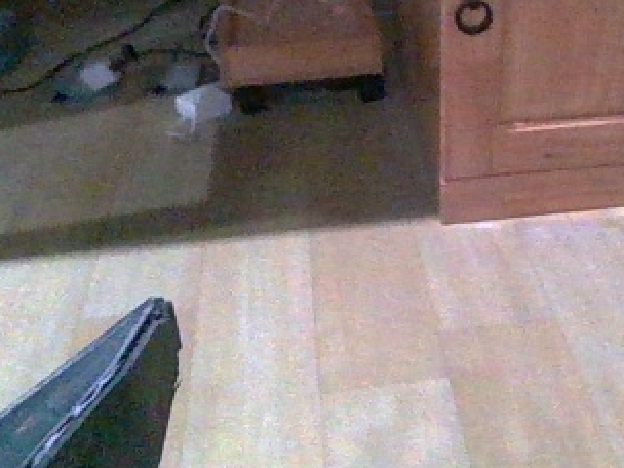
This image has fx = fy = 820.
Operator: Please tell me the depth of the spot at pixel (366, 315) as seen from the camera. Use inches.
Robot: Looks like 36.1 inches.
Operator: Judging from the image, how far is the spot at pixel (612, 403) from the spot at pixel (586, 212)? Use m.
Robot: About 0.298 meters, straight-line.
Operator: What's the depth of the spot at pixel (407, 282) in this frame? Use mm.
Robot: Estimated at 950 millimeters.
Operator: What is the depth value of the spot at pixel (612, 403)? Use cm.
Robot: The camera is 77.6 centimeters from the spot at pixel (612, 403).
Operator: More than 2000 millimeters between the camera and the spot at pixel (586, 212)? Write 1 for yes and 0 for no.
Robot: 0
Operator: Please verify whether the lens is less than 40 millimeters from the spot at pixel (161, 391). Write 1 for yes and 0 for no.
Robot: 0
